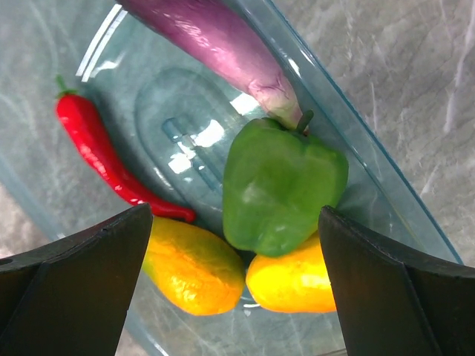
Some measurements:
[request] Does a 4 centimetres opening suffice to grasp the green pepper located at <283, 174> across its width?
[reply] nope
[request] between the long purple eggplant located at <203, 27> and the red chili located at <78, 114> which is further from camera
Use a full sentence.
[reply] Between the long purple eggplant located at <203, 27> and the red chili located at <78, 114>, the object deeper in the scene is the red chili.
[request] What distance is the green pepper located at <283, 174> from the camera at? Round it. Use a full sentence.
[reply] Relative to the camera, the green pepper located at <283, 174> sits at a depth of 16 centimetres.
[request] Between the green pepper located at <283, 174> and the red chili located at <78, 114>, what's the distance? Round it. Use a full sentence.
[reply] Between the green pepper located at <283, 174> and the red chili located at <78, 114>, the distance is 20 centimetres.
